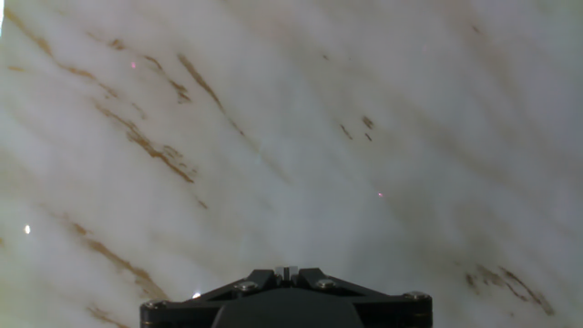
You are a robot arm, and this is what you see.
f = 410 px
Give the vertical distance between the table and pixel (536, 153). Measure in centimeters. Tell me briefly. Its height is 0.0 centimetres.
